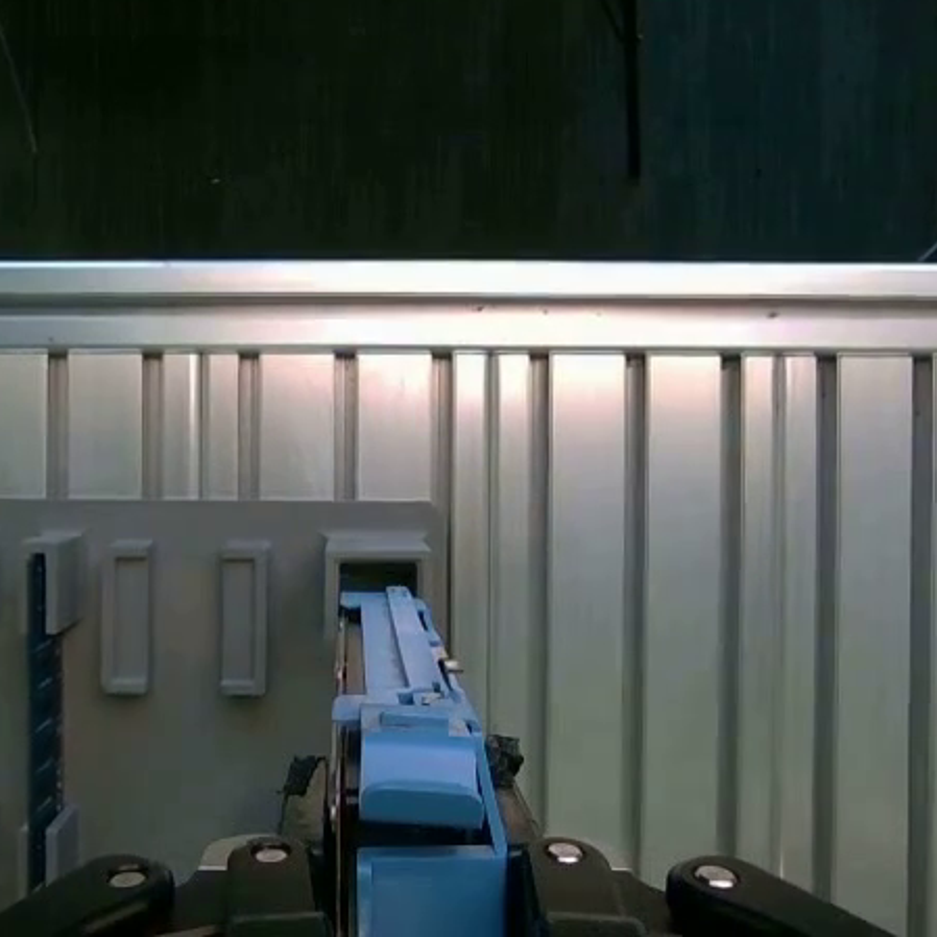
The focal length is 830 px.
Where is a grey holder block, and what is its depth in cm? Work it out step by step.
Pixel: (245, 560)
Edge pixels: (245, 541), (245, 695)
Apparent size = 695 - 541 = 154 px
True size ~ 6.0 cm
Distance from the camera = focal length * true size / apparent size = 830 * 6.0 / 154 = 32.3 cm
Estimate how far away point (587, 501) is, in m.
0.339
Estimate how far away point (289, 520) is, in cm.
33.0
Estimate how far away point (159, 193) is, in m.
1.159
